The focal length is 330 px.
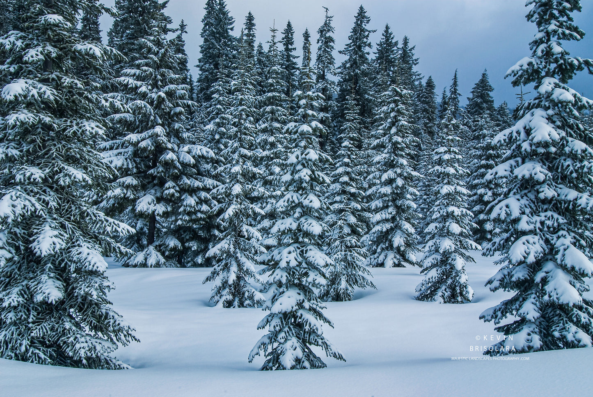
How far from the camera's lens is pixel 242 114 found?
55.4ft

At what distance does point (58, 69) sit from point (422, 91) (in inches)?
2231

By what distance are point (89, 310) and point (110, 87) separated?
6557 millimetres

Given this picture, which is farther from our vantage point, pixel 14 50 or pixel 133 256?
pixel 133 256

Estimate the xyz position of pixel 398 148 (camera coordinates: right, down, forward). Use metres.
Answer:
(7.54, -3.69, 24.27)

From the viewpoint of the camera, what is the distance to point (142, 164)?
2225 centimetres

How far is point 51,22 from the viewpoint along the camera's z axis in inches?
320

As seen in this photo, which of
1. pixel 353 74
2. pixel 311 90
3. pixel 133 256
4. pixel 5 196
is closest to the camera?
pixel 5 196

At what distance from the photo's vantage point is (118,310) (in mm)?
13812

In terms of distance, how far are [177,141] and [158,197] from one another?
13.8 ft

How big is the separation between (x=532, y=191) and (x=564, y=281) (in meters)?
2.22

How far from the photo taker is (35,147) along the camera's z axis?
8461 mm

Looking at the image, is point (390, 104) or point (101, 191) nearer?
point (101, 191)

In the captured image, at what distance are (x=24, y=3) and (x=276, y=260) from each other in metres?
9.67

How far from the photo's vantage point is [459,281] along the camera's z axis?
16.1 metres

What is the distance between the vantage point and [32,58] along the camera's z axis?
315 inches

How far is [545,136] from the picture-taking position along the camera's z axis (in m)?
7.63

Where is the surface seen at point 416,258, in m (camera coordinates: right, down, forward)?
(9.76, 4.88, 26.80)

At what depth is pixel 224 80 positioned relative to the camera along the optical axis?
88.5 feet

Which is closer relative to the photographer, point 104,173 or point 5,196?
point 5,196

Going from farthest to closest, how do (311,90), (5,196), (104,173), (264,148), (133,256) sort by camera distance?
(264,148) → (133,256) → (311,90) → (104,173) → (5,196)

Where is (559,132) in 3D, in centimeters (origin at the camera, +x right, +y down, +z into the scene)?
(639, -161, 800)

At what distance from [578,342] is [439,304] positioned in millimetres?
8664
